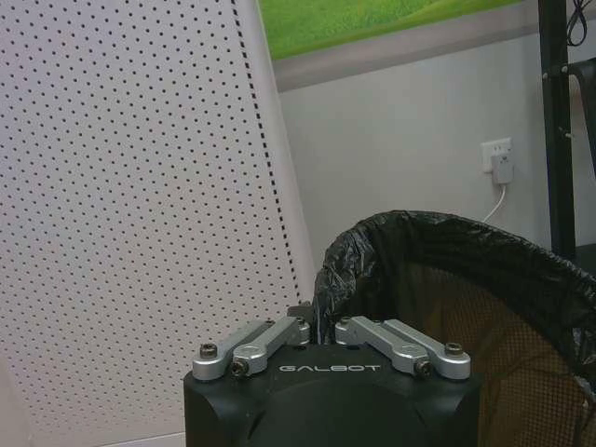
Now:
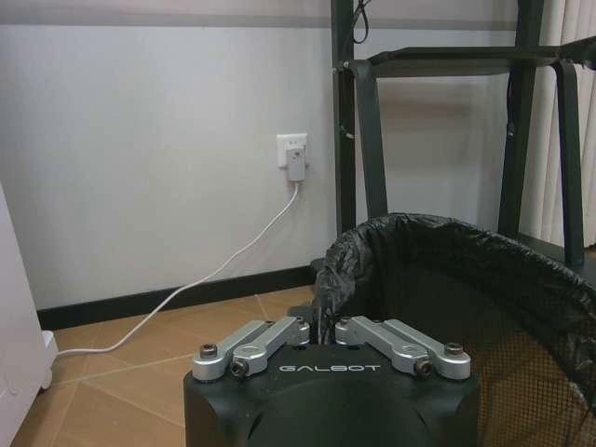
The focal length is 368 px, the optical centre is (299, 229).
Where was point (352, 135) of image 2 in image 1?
[570, 134]
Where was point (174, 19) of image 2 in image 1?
[392, 60]
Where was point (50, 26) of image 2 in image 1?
[303, 87]
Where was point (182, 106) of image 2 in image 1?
[398, 130]
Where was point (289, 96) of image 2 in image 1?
[493, 106]
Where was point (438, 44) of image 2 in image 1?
out of view
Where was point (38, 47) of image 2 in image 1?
[295, 104]
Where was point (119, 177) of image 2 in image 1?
[350, 194]
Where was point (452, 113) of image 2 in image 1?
out of view
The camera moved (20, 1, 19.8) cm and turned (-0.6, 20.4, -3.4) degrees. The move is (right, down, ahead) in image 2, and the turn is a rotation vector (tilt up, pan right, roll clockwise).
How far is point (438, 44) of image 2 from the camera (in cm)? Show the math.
Match in image 1: out of view, so can't triangulate
Estimated depth ~ 100.8 cm
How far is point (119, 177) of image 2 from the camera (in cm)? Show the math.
Match in image 1: (350, 194)
Lens distortion: small
With the camera's turn undone = (350, 194) rotated by (0.6, -20.4, 3.4) degrees = (220, 189)
Disparity in x = 220 - 119 = 101 px
Pixels from centre = 220 - 299 = -79 px
Depth = (focal length * move right - pixels from centre * move ahead) / disparity = (368 * 20 - (-79) * 19.8) / 101 = (7360 - (-1564.2)) / 101 = 8924.2 / 101 = 88.4 cm
